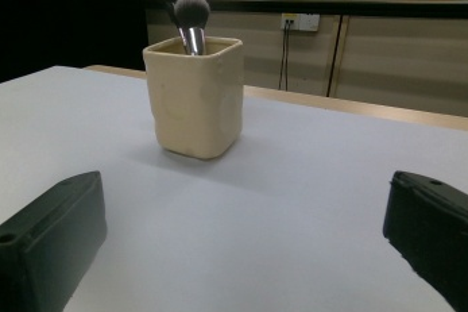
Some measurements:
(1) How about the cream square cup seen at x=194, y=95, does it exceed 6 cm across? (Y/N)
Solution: Y
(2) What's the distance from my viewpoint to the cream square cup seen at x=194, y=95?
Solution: Roughly 26.6 cm from the viewpoint.
